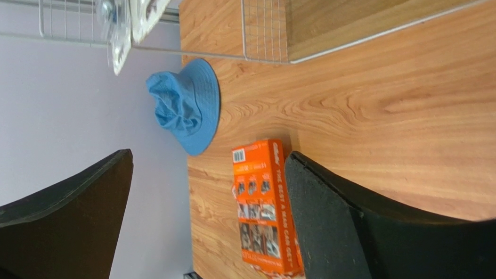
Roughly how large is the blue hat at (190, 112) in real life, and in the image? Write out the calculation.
Real span ≈ 18.2 cm
Opposite edges: (177, 73), (204, 149)
Apparent span = sqrt((204 - 177)^2 + (149 - 73)^2) = 81 px
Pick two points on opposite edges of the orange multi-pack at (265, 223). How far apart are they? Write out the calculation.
Real span ≈ 17.4 cm
Opposite edges: (253, 143), (273, 272)
Apparent span = sqrt((273 - 253)^2 + (272 - 143)^2) = 131 px
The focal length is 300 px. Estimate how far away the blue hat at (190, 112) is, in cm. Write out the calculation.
Distance from the camera = focal length * real span / apparent span = 300 * 18.2 / 81 = 67.4 cm
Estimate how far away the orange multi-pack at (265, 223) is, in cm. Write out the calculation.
Distance from the camera = focal length * real span / apparent span = 300 * 17.4 / 131 = 39.8 cm
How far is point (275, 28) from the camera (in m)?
0.46
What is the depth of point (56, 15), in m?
0.74
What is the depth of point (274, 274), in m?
0.41
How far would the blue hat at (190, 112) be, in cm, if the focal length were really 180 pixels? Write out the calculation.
Distance from the camera = focal length * real span / apparent span = 180 * 18.2 / 81 = 40.4 cm
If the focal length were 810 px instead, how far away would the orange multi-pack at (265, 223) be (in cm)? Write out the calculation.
Distance from the camera = focal length * real span / apparent span = 810 * 17.4 / 131 = 107.6 cm
